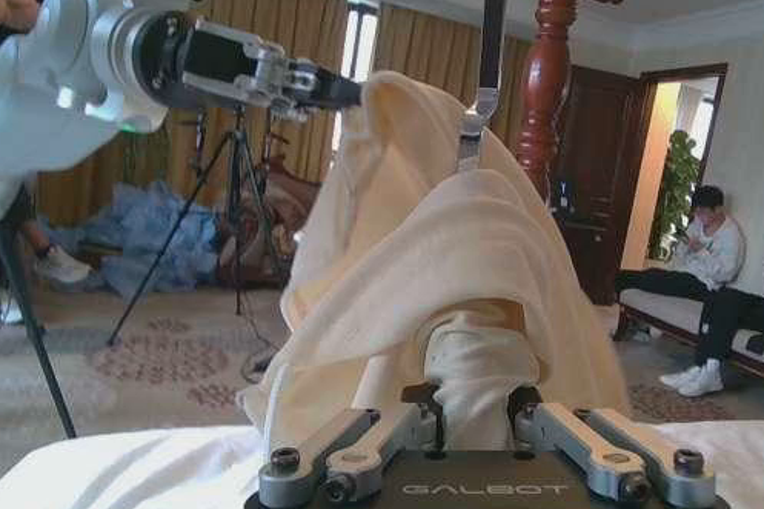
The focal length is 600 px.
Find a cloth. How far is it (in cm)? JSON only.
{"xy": [717, 263], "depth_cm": 410.3}
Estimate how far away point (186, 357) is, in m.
2.606
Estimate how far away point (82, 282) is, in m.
3.167
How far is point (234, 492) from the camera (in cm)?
64.2
